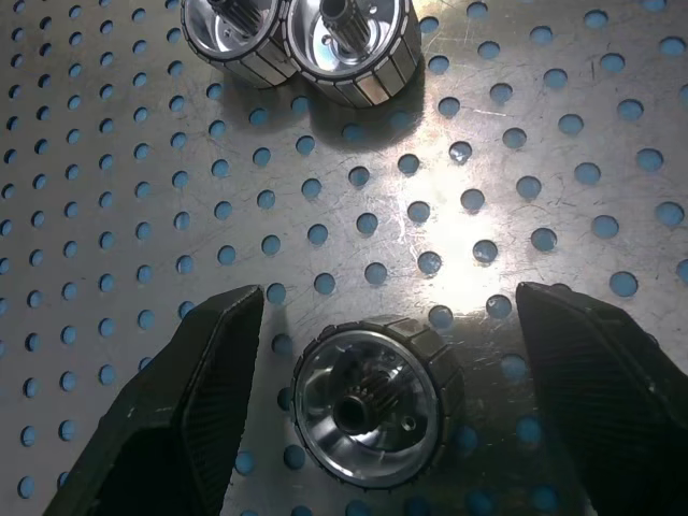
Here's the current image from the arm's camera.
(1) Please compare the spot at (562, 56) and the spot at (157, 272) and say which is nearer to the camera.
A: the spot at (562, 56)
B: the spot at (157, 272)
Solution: A
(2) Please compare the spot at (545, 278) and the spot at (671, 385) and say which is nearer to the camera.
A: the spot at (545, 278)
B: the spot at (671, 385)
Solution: B
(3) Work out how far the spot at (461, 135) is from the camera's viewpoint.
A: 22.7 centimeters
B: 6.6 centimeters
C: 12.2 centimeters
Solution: C
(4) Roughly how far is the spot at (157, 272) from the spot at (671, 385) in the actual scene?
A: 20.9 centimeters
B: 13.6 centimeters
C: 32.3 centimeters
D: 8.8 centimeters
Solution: B
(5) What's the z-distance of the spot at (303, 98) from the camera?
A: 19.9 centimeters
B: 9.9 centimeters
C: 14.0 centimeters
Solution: C
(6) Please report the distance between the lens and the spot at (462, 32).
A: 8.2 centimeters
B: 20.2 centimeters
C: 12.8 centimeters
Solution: C
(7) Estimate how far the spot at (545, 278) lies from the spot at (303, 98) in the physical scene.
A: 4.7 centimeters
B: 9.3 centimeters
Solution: B
